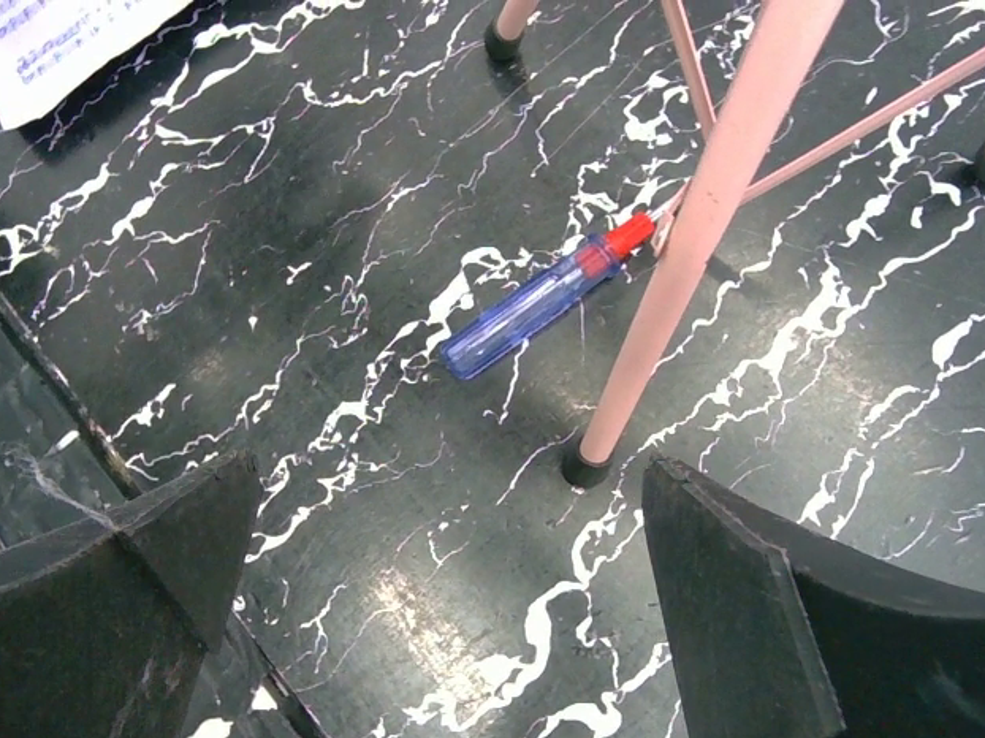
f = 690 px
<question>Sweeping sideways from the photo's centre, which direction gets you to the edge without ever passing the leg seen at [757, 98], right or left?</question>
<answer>left</answer>
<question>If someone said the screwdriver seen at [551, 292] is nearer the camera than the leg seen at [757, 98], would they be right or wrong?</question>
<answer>wrong</answer>
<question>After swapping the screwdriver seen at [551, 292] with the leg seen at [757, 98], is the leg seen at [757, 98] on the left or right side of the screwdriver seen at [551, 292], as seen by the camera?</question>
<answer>left</answer>
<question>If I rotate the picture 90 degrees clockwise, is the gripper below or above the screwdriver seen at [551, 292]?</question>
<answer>above</answer>
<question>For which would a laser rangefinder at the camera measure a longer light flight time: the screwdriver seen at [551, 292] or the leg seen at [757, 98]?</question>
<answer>the screwdriver</answer>
